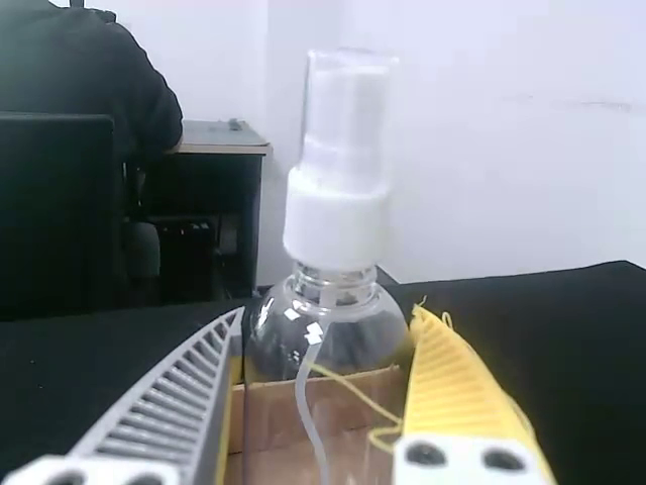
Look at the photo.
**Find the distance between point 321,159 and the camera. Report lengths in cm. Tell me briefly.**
Point 321,159 appears at a camera distance of 10.2 centimeters.

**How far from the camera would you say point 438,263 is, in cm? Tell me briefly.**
The depth of point 438,263 is 114.8 centimeters.

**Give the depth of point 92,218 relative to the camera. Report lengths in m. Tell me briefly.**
The camera sees point 92,218 at a depth of 0.662 meters.

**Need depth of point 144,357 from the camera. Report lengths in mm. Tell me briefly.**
Seen from the camera, point 144,357 lies at a depth of 426 millimeters.

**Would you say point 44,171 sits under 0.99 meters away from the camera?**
yep

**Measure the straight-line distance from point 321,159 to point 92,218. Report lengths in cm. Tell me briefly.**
The vector from point 321,159 to point 92,218 has a length of 64.3 centimeters.

